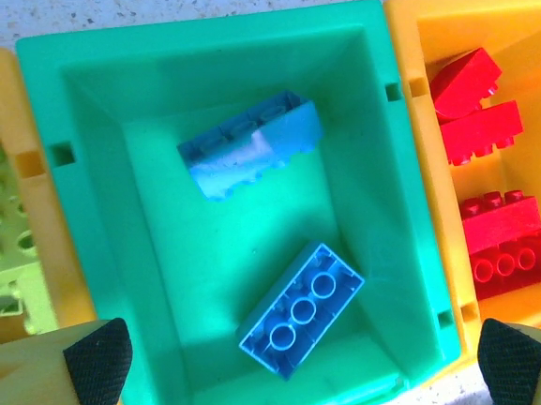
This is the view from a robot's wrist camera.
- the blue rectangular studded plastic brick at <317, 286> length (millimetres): 63
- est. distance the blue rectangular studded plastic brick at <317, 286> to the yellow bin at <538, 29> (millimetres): 174
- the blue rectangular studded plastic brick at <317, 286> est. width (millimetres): 34
